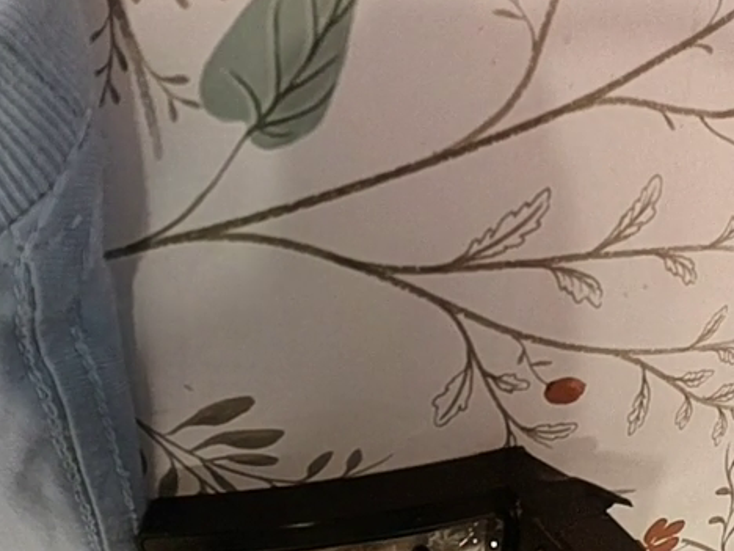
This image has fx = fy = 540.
Query: How far from the camera would you say the spot at (x=176, y=256) is?
1. 14 inches
2. 8 inches
3. 5 inches
4. 3 inches
Result: 4
Query: Depth of the spot at (x=607, y=94) from the viewer?
1. 5 inches
2. 2 inches
3. 3 inches
4. 8 inches
Result: 3
Query: Measure the spot at (x=170, y=77) to the black open-frame box at (x=566, y=534), straight line.
1. 19 inches
2. 3 inches
3. 6 inches
4. 11 inches
Result: 2
Query: How far do you reckon the spot at (x=35, y=454) is from the spot at (x=126, y=82)?
1. 8 inches
2. 2 inches
3. 15 inches
4. 4 inches
Result: 2
